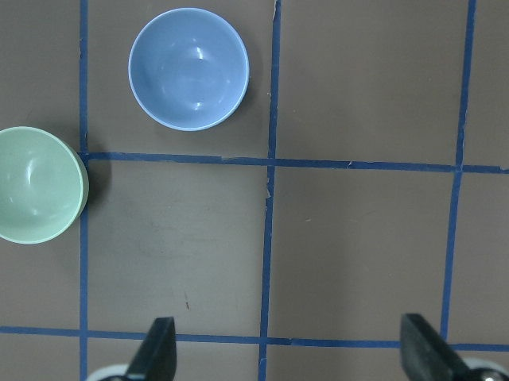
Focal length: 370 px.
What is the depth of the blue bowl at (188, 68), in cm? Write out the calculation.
True size ≈ 13.5 cm
Edge pixels: (128, 69), (249, 69)
Apparent size = 249 - 128 = 121 px
Distance from the camera = focal length × true size / apparent size = 370 × 13.5 / 121 = 41.3 cm
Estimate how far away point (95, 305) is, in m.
0.492
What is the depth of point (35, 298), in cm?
49.2
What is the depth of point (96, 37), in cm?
46.5
